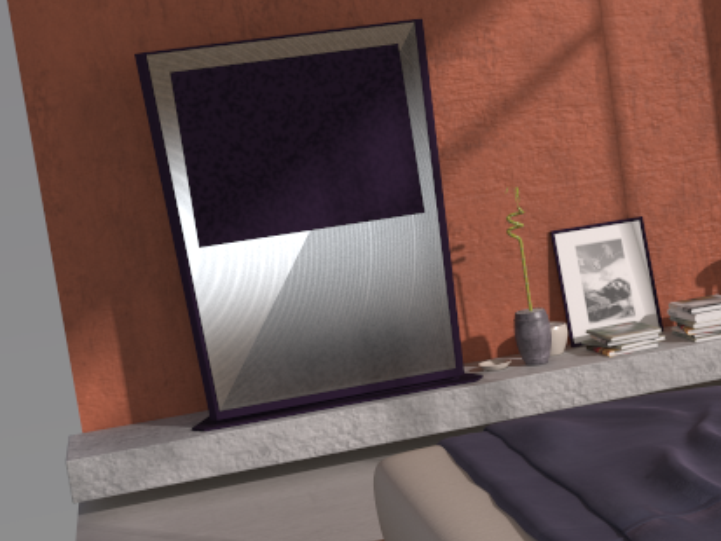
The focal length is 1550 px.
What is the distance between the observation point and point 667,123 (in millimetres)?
7278

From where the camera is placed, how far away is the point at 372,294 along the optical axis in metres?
6.65

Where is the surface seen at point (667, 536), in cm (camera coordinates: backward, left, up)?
(-295, -59, -52)

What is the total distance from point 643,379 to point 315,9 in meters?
2.20

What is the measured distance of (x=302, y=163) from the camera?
660cm

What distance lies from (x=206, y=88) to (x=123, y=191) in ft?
2.25

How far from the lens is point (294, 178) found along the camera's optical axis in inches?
260

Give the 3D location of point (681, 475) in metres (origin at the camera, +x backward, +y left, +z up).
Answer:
(-3.26, -0.68, -0.44)

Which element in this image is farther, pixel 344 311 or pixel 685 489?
pixel 344 311

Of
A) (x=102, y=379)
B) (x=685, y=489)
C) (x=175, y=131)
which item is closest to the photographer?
(x=685, y=489)

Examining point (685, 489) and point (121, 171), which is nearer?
point (685, 489)

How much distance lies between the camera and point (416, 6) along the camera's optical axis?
705 cm

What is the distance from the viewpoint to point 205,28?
6.91m

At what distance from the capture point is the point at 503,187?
7178 millimetres

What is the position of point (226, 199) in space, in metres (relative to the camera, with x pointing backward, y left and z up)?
(-6.55, 0.55, 0.29)

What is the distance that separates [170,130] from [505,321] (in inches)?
71.5

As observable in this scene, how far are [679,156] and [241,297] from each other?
224cm

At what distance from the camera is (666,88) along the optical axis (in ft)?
23.8

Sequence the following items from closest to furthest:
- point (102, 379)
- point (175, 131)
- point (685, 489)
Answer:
point (685, 489) → point (175, 131) → point (102, 379)

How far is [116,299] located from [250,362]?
754mm

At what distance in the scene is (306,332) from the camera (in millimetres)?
6608

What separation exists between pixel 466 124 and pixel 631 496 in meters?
4.03

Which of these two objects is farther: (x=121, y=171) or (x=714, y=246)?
(x=714, y=246)
